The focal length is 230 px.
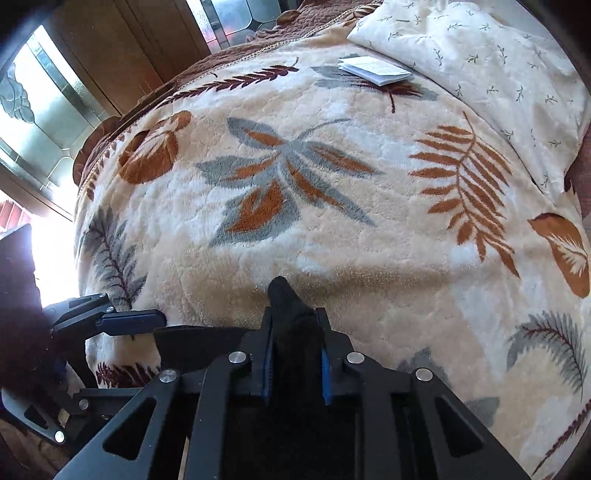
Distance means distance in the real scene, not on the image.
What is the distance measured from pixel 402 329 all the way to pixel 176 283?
0.148 m

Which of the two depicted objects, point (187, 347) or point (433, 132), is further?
point (433, 132)

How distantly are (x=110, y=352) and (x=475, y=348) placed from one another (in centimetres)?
30.2

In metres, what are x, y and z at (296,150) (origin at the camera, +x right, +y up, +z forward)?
(0.003, 0.087, 0.176)

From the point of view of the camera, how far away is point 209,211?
16.2 centimetres

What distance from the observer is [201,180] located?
0.182 meters

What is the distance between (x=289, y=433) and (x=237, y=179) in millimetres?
182

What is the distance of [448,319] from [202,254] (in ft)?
0.549

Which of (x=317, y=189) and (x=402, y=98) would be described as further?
(x=402, y=98)

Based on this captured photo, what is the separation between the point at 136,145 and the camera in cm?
22.7

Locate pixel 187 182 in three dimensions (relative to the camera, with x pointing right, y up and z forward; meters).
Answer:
(-0.096, 0.066, 0.184)

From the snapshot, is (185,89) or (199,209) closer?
(199,209)

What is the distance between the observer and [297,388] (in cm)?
9.4

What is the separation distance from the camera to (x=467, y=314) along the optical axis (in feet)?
0.394

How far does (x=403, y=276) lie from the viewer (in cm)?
13.2

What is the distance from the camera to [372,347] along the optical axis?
12.6cm

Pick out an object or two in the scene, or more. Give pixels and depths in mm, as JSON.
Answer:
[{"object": "fleece blanket", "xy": [332, 229], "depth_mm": 148}]

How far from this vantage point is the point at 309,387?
0.094m
